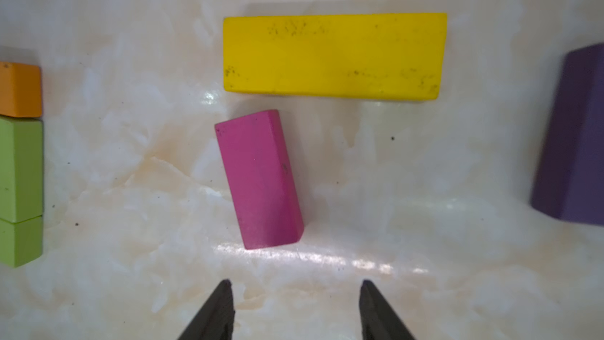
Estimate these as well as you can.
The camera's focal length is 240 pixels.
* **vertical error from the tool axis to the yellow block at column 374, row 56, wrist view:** 7.9 cm up.
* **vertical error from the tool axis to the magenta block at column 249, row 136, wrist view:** 4.7 cm up.
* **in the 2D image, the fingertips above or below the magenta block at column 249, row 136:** Below.
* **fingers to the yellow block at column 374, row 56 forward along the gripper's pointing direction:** 4.3 cm.
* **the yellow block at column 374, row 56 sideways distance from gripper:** 2.9 cm right.
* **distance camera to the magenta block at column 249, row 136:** 11.4 cm.
